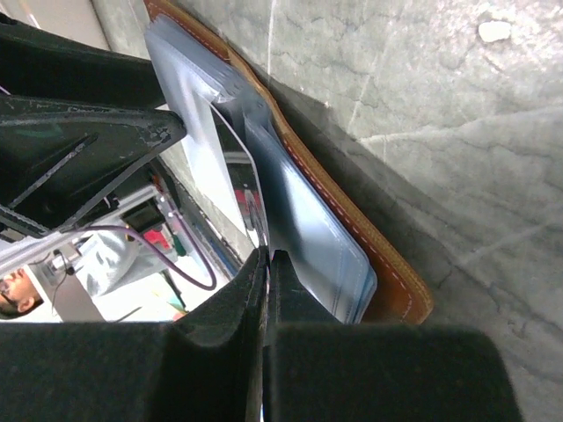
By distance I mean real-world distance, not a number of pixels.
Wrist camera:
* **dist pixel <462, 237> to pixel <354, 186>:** 0.034 m
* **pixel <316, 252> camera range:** 0.116 m
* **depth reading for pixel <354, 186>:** 0.106 m
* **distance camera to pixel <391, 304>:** 0.101 m
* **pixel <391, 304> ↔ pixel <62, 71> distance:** 0.179 m
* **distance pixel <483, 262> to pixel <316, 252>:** 0.049 m
